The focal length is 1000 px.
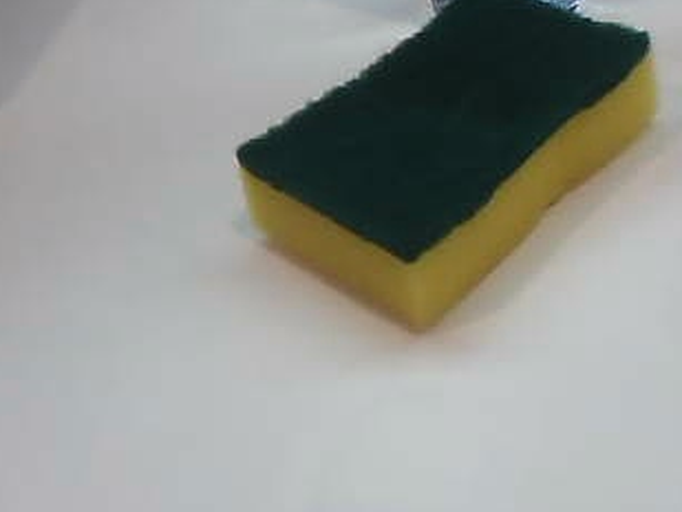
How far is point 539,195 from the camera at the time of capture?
0.267 meters

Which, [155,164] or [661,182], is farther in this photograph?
[155,164]

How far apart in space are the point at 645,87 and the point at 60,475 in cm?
18.4

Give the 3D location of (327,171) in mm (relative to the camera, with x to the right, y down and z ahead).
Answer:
(-3, -22, 268)

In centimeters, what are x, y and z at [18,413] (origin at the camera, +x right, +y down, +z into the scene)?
(-8.1, 4.0, 27.3)

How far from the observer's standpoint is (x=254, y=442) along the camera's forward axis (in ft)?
0.805

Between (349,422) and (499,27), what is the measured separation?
0.422 feet

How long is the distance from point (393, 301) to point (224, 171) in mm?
96

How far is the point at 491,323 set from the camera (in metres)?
0.251

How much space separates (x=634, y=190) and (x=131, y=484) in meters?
0.150

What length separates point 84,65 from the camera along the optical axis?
39.8 cm

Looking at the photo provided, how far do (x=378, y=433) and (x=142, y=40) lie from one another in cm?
22.3

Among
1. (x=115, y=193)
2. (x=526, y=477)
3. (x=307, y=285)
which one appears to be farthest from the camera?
(x=115, y=193)

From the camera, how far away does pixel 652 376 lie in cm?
22.6

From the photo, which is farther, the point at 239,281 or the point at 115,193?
the point at 115,193

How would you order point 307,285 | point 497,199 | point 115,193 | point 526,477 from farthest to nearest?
point 115,193, point 307,285, point 497,199, point 526,477

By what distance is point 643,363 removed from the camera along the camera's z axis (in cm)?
22.9

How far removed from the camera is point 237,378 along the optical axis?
0.857 feet

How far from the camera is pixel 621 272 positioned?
25.1 centimetres

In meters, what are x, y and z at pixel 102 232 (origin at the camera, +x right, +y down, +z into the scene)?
(-0.071, -0.007, 0.319)

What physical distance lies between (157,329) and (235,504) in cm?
6.6

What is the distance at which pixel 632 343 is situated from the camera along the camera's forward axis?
23.4 centimetres

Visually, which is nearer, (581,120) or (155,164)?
(581,120)
